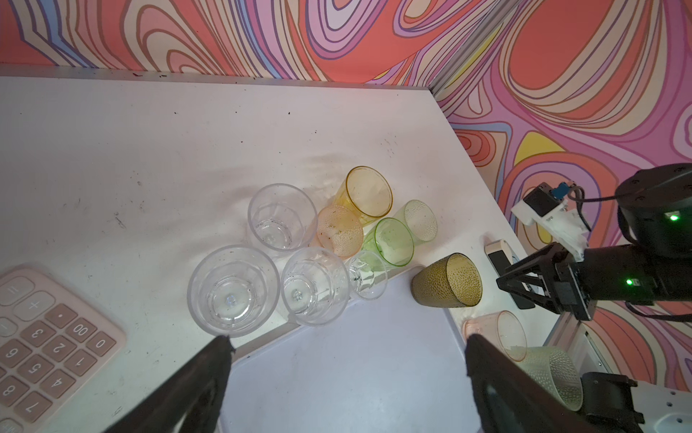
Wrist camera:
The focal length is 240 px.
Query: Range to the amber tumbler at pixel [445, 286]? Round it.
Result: Maybe 36 cm.
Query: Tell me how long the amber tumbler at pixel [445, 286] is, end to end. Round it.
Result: It's about 11 cm long.
